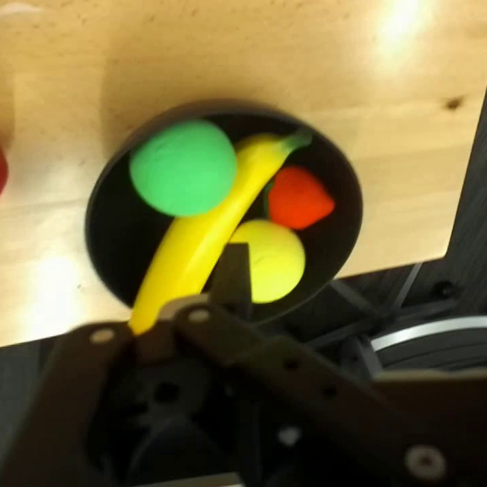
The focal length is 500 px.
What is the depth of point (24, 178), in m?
0.314
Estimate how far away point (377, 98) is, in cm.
35.4
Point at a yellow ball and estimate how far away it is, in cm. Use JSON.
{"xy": [277, 258], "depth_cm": 33.5}
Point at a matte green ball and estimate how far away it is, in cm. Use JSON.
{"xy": [184, 163], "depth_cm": 26.7}
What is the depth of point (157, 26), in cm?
28.4
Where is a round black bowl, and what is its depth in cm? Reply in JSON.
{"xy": [127, 225], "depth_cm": 32.9}
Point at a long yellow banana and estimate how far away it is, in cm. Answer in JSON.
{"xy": [196, 237], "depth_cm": 31.6}
